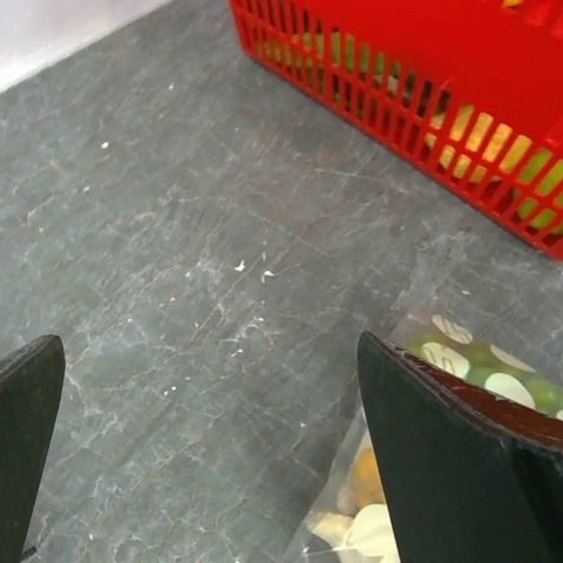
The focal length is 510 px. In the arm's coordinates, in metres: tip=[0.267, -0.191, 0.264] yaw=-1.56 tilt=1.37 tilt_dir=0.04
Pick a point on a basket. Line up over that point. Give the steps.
Basket: pixel (502, 90)
Going straight down, the gripper lands at: (260, 468)
Offset right in the image ≈ 0.170 m
Offset up in the image ≈ 0.201 m
Image right, in the arm's axes = (cos(yaw), sin(yaw)) = (cos(-1.56), sin(-1.56)) = (0.011, -1.000)
Image up, in the arm's axes = (-sin(yaw), cos(yaw)) = (1.000, 0.011)
Move = offset right × image right + offset up × image up = 0.170 × (0.011, -1.000) + 0.201 × (1.000, 0.011) = (0.203, -0.168) m
New position = tip + move = (0.267, -0.191) + (0.203, -0.168) = (0.470, -0.359) m
Length of the move = √(0.203² + (-0.168)²) = 0.264 m
Lined up before the move (within 0.02 m)? 0.264 ≥ 0.02, so no
